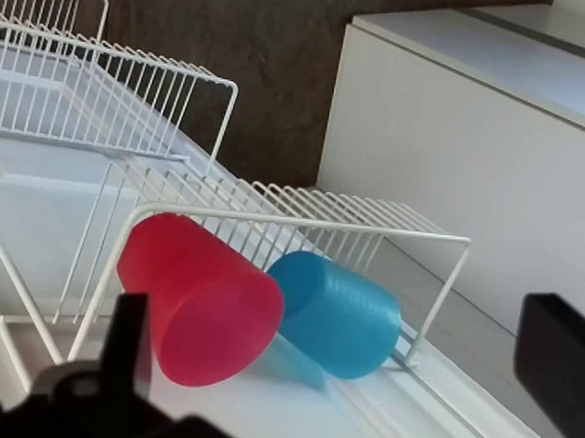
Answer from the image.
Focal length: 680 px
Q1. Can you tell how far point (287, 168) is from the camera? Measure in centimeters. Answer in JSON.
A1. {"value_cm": 154.2}

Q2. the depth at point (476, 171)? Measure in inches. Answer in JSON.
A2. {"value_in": 47.4}

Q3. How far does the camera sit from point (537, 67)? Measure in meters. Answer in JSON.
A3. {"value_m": 1.239}

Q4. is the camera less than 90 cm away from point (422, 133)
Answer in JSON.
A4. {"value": false}

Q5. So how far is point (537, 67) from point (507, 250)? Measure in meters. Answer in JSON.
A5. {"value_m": 0.328}

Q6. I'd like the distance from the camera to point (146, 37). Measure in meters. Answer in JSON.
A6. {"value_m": 1.211}

